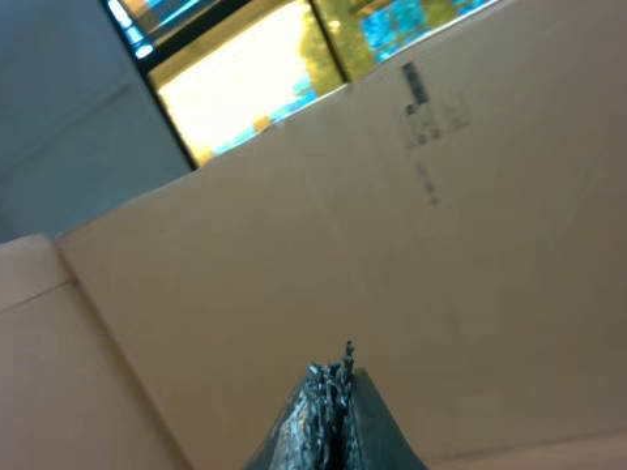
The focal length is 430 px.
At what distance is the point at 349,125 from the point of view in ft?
2.359

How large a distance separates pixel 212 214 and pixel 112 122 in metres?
2.775

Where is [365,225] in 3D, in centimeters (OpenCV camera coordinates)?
(9.5, -1.8, 76.3)

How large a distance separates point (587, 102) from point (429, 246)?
32.4 cm

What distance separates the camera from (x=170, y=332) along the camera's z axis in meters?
1.025

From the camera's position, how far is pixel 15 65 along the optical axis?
332.0 cm

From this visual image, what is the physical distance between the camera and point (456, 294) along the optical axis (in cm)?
74.1

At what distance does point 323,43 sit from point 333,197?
2.289 meters

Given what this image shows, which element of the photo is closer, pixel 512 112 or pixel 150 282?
pixel 512 112

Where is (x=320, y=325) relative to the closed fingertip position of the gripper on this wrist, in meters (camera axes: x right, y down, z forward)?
(0.010, 0.150, 0.771)

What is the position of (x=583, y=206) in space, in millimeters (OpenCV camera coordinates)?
(419, -43, 625)

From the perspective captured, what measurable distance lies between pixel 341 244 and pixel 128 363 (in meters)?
0.732

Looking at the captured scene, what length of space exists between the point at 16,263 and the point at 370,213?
892 mm

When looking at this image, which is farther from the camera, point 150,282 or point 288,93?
point 288,93

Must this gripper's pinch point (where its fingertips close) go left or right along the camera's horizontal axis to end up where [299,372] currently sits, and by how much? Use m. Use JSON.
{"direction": "left", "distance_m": 0.034}

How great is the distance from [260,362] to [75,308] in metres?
0.550

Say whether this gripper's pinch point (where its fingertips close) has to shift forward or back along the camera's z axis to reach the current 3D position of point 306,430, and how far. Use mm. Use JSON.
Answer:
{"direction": "back", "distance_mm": 29}

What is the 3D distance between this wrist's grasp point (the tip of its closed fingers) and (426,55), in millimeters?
654

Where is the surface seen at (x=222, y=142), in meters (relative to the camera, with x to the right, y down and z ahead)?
(-0.662, -0.680, 3.182)

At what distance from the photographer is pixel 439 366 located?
2.613 feet

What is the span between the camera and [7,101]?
346.6 cm

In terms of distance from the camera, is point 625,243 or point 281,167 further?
point 281,167

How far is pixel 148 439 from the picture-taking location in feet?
3.848

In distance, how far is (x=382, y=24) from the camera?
2.614 m

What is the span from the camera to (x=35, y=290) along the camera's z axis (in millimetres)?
1091

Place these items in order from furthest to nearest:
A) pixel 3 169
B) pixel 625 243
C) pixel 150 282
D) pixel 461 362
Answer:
pixel 3 169 > pixel 150 282 > pixel 461 362 > pixel 625 243

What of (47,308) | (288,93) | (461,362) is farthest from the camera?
(288,93)
